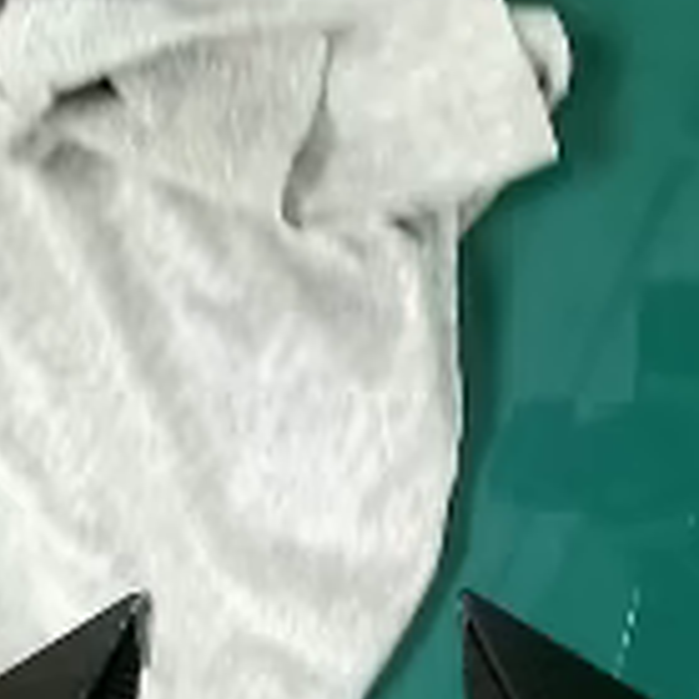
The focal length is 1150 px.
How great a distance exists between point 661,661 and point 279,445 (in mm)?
125

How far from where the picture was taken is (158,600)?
0.357m

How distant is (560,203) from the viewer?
329 mm

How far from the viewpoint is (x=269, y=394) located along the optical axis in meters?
0.341

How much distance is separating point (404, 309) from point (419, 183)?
3.4 cm

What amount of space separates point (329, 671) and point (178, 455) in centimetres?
8.0

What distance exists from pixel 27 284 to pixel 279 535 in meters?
0.114

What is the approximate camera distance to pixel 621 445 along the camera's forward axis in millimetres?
328

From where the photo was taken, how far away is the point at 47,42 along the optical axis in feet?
1.100

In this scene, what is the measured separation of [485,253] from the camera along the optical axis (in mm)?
336

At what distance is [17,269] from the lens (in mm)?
364

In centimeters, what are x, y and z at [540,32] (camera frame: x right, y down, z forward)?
(4.8, -8.1, 31.2)

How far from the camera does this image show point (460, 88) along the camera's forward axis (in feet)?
1.024

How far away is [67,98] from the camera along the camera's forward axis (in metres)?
0.343

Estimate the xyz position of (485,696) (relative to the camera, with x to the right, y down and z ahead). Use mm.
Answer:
(17, 44, 146)

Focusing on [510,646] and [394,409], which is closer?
[510,646]

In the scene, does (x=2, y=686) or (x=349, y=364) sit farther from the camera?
(x=349, y=364)

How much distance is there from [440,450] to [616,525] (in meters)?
0.055

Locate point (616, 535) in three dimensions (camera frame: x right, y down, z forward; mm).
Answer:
(75, 53, 330)

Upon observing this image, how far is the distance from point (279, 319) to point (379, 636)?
98mm

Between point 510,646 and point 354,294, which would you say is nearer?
point 510,646
